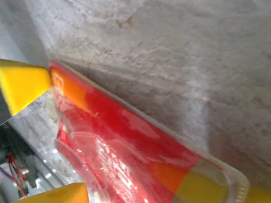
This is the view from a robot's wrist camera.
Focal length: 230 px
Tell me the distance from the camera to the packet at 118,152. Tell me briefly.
It's 0.110m away.

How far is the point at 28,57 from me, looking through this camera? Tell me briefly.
The camera is 0.218m from the point at 28,57.

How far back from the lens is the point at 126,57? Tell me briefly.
Approximately 0.116m.

